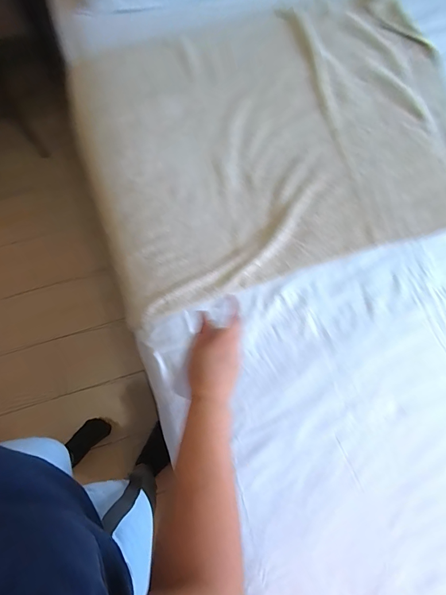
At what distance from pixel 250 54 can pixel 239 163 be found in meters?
0.269

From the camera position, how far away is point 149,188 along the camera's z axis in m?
0.857

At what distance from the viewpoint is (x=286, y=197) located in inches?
35.05

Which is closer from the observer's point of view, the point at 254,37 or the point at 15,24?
the point at 254,37

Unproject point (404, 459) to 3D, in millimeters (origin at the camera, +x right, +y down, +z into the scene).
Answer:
(365, 331, 741)

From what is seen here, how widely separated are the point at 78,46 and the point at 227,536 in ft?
3.986

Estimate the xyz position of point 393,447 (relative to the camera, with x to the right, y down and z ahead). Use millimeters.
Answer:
(344, 307, 744)

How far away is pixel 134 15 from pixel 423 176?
81.8 cm

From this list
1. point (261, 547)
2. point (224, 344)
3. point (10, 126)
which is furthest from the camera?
point (10, 126)

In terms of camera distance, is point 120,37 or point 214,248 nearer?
point 214,248

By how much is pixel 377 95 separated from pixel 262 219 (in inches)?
17.75

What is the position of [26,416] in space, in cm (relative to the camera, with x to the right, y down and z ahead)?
(-65.3, 39.5, 115.2)

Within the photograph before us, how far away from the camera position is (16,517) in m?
0.216

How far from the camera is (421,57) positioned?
3.377 feet

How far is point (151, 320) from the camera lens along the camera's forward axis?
2.610ft

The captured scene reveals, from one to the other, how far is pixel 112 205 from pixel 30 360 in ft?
2.267

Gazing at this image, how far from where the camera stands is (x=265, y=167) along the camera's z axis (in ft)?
3.005

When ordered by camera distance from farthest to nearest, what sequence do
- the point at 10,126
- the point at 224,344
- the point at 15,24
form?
the point at 10,126, the point at 15,24, the point at 224,344

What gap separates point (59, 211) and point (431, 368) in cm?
136.7

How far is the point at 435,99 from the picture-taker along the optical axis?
3.322ft

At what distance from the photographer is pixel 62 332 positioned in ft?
4.086

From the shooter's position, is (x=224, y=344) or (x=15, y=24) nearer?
(x=224, y=344)

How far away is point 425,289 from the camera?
846 mm
